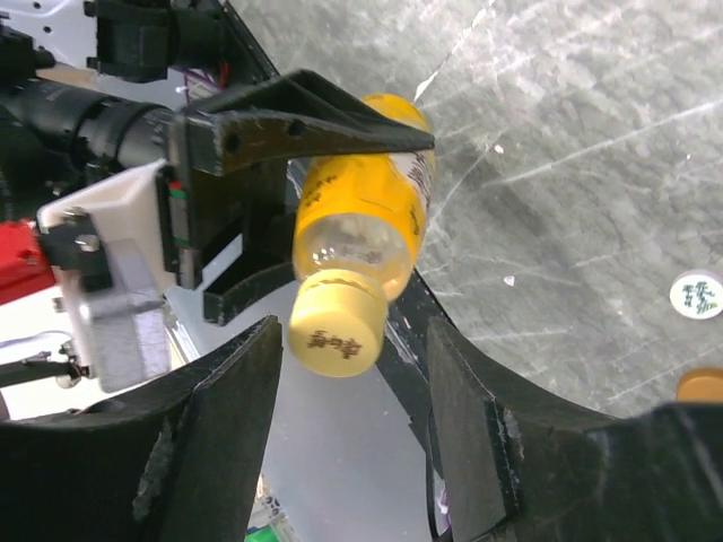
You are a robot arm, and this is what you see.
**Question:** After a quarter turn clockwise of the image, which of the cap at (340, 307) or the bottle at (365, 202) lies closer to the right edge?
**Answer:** the bottle

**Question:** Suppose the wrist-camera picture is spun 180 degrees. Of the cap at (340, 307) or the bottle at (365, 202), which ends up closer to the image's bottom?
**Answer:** the bottle

